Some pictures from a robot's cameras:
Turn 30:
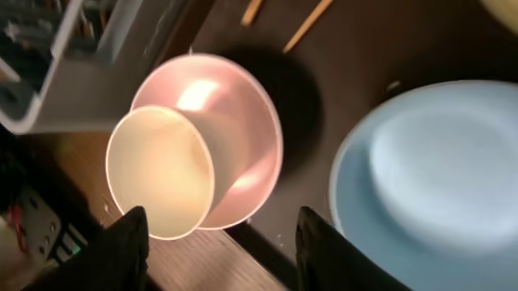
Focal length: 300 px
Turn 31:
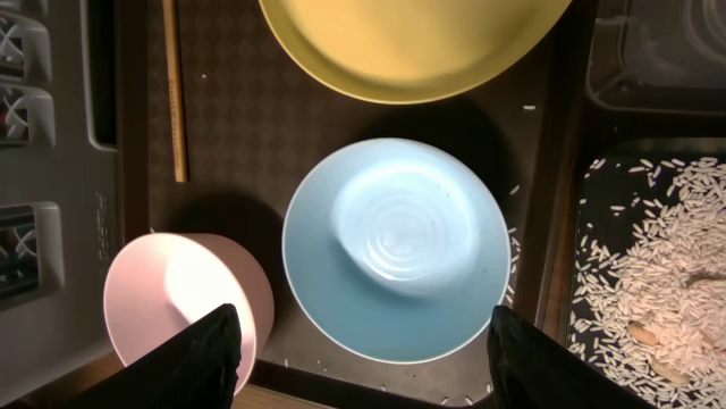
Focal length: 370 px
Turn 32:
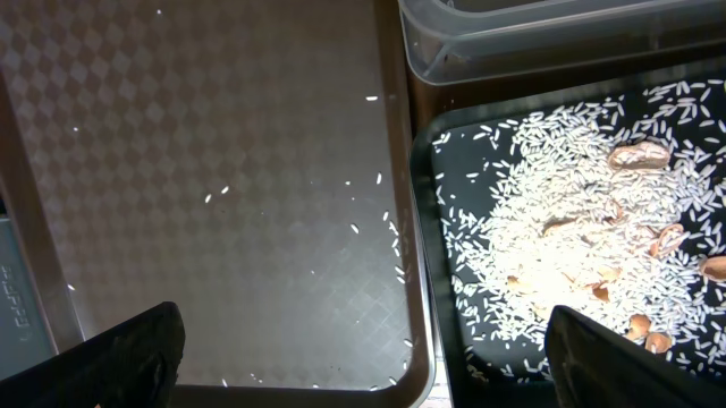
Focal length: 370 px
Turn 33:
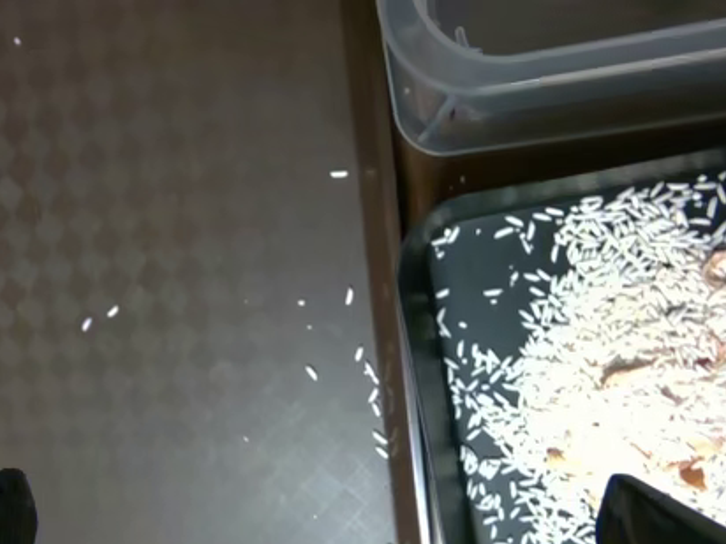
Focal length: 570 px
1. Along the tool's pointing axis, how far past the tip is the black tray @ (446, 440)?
11.3 cm
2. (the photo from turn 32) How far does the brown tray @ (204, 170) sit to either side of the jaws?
left by 10.5 cm
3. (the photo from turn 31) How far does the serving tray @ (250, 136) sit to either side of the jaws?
left by 7.6 cm
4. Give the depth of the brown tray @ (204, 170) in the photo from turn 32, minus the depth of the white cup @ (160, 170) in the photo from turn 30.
5.6 cm
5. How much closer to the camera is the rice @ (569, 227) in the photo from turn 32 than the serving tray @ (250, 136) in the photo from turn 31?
5.2 cm
